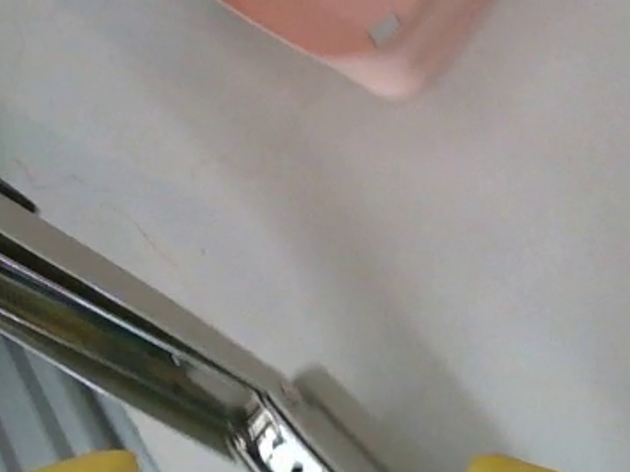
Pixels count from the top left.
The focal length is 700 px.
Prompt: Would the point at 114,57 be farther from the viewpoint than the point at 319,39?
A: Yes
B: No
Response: A

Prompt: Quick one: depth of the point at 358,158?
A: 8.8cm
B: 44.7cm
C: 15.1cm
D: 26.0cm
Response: D

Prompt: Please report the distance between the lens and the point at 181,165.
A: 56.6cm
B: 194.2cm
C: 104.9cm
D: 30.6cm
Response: D

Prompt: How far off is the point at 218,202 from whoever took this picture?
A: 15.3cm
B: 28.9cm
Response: B

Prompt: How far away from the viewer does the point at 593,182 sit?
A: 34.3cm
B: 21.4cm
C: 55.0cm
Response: B

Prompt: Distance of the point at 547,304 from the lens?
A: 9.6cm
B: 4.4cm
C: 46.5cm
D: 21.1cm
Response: D

